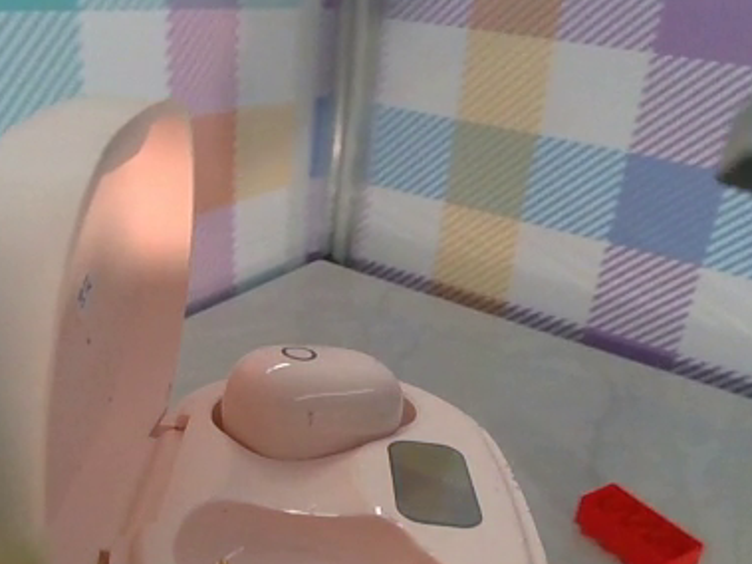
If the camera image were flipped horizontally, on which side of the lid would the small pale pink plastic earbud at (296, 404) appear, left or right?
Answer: left
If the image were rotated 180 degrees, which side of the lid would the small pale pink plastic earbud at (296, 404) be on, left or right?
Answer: left
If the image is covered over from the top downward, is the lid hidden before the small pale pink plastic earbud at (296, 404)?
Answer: yes
